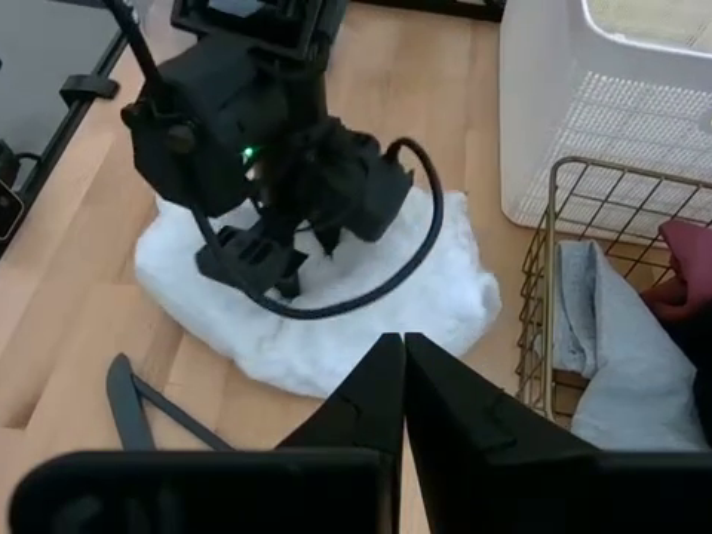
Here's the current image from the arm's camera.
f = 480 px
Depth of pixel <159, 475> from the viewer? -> Approximately 35 mm.
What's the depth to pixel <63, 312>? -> Approximately 414 mm.
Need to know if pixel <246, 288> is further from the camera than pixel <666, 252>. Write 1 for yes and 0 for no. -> 0
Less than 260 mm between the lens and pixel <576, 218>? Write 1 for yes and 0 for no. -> 0
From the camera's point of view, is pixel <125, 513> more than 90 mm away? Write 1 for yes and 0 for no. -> 0
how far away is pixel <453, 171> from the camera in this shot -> Approximately 524 mm.
